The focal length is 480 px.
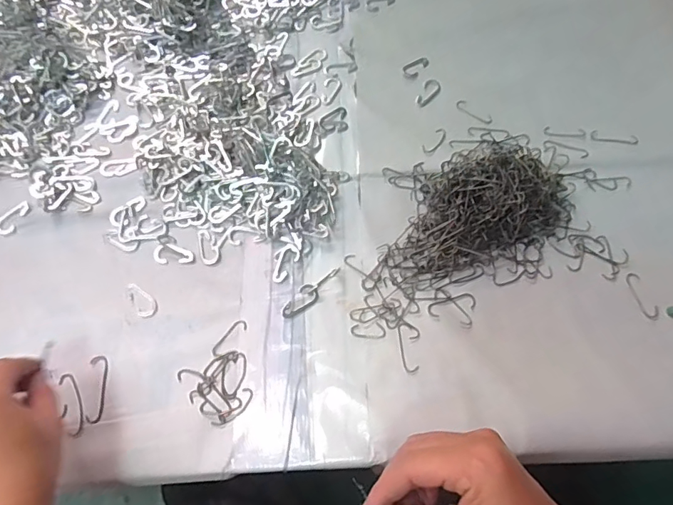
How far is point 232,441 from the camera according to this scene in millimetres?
382

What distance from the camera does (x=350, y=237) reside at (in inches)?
17.71

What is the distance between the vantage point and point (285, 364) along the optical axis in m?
0.404

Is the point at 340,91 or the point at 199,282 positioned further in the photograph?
the point at 340,91

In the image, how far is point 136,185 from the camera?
1.566 feet

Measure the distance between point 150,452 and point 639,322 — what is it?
0.415 metres

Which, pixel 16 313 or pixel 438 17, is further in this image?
pixel 438 17

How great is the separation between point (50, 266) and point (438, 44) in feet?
1.520

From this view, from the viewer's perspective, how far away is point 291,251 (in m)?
0.442

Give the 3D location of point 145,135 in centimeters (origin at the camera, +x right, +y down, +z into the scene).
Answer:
(-19.8, -12.2, 50.5)

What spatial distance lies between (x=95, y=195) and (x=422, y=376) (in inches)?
13.97

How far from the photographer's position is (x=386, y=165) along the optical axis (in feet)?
1.566

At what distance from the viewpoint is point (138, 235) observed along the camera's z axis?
1.503 ft

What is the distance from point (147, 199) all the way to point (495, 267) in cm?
33.4

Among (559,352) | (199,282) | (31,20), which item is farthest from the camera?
(31,20)

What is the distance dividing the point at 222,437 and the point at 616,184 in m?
0.427

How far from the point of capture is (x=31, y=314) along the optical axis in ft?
1.422

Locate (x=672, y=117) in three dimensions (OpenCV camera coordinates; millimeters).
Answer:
(343, -138, 486)

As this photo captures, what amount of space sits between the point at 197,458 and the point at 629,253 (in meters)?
0.406

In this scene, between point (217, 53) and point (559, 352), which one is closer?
point (559, 352)

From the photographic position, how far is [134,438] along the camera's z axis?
1.246ft

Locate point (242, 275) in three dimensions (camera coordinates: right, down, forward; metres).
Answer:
(-0.085, 0.021, 0.438)

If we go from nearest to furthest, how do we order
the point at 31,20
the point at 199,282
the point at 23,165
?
the point at 199,282
the point at 23,165
the point at 31,20
